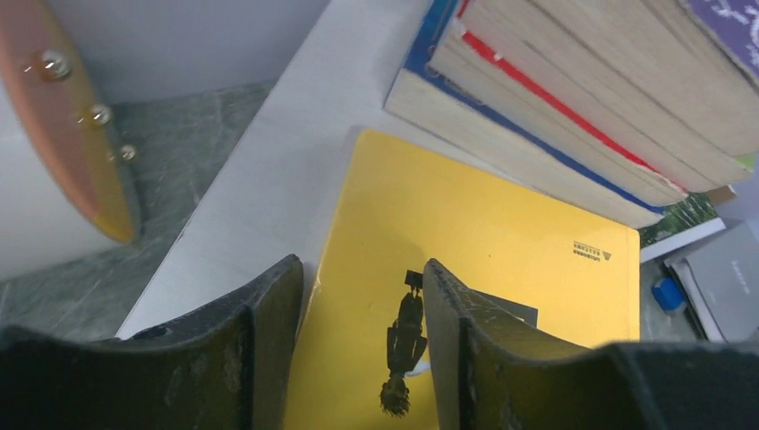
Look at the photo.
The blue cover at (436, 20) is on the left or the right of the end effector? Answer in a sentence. The side of the gripper that the blue cover at (436, 20) is on is the right.
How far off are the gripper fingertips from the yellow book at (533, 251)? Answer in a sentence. The separation between the fingertips and the yellow book at (533, 251) measures 0.079 metres.
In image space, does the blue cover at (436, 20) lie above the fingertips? Yes.
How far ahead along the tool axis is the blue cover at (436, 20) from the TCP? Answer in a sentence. Projected onto the approach axis, the distance from the fingertips to the blue cover at (436, 20) comes to 0.095 metres.
